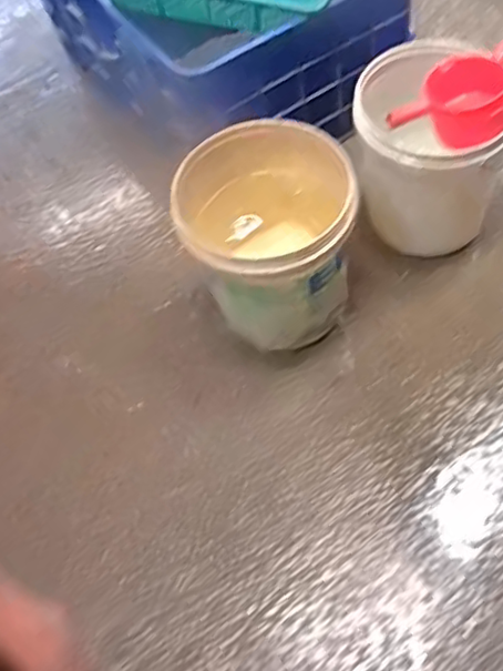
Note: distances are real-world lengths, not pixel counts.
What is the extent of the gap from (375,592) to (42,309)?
887 mm

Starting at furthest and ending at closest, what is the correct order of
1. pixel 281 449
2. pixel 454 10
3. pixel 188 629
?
pixel 454 10, pixel 281 449, pixel 188 629

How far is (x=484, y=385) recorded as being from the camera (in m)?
1.234

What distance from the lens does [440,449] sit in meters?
1.192

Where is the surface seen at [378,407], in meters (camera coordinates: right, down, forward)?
(0.245, 0.136, 1.256)

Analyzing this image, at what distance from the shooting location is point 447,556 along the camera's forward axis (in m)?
1.097

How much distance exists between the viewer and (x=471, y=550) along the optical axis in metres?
1.090

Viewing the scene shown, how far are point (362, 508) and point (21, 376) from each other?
719 millimetres

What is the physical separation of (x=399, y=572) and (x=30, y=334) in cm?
87.3

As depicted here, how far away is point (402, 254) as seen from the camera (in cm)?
138.7

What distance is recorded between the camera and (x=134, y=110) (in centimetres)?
165.5

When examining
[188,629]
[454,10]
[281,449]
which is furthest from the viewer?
[454,10]

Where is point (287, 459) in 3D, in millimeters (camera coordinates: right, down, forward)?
(70, 223, 1227)

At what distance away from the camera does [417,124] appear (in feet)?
3.675

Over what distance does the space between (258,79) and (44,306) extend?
0.662 m

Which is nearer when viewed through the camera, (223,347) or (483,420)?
(483,420)

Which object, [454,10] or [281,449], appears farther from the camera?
[454,10]

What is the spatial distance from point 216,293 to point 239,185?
224 millimetres

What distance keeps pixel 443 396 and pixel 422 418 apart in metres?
0.060

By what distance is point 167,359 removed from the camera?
4.457 feet

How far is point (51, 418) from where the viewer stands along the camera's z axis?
1.342m

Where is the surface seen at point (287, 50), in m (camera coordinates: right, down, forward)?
(0.075, -0.583, 1.316)
